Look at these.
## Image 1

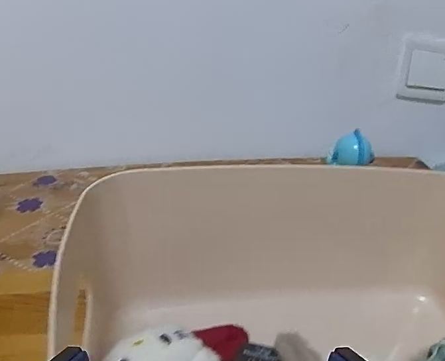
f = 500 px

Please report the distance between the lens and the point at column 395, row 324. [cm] Looks like 36.8 cm.
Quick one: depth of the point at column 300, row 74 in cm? That's 59.8 cm.
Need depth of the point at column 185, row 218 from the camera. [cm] The point at column 185, row 218 sits about 34.1 cm away.
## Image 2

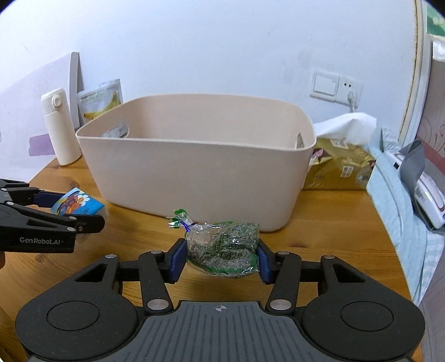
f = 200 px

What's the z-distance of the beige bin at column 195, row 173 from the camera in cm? Maybe 19.3 cm.
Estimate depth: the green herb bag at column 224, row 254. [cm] Somewhere near 12.0 cm.
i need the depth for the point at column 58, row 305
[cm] That's 4.5 cm.
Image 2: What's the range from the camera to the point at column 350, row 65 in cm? Somewhere near 43.9 cm.
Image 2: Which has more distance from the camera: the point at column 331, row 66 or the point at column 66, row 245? The point at column 331, row 66 is farther.
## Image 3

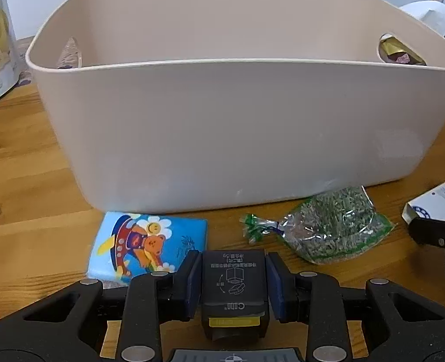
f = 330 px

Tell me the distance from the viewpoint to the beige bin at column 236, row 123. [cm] Approximately 15.4 cm.
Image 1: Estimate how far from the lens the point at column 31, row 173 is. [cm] Approximately 56.7 cm.
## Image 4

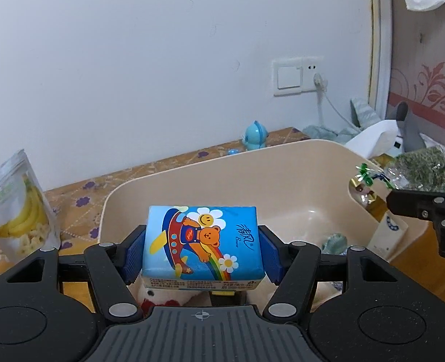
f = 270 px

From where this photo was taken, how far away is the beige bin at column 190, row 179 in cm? The camera is 31.5 cm from the beige bin at column 190, row 179.
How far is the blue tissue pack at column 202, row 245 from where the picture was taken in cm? About 13.3 cm from the camera.
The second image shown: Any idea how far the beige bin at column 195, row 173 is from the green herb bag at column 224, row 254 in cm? roughly 9.5 cm
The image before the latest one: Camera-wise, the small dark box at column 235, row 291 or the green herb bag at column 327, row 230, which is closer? The small dark box, I think.
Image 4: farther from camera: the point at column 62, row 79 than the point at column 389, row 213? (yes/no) Yes
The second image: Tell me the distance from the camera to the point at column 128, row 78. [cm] I'd say 55.9 cm.
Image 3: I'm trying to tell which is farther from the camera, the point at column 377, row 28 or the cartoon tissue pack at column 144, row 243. It's the point at column 377, row 28.
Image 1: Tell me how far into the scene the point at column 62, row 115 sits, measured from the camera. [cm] I'd estimate 55.3 cm.
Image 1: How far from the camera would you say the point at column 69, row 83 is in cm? Maybe 53.9 cm.
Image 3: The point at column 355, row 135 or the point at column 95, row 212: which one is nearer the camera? Going with the point at column 355, row 135.
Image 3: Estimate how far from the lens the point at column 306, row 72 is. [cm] Around 13.5 cm.
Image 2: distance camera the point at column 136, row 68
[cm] Close to 53.5 cm.
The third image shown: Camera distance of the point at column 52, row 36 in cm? 17.8 cm.
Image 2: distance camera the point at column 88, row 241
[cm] I'd say 23.1 cm.
